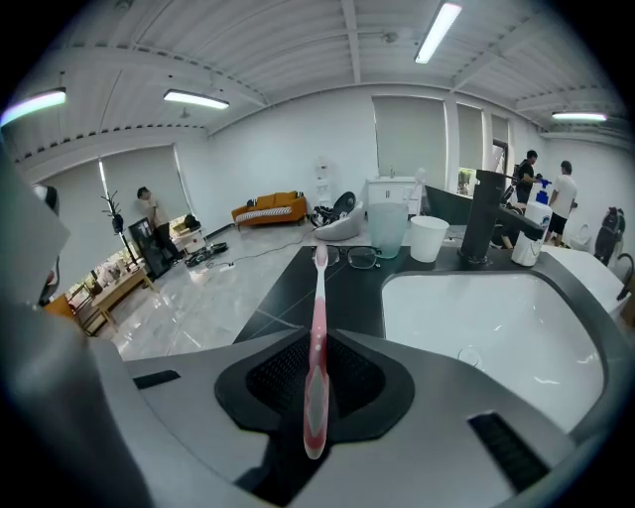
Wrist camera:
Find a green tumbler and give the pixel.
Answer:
(387,229)
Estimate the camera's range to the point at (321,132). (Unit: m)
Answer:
2.56
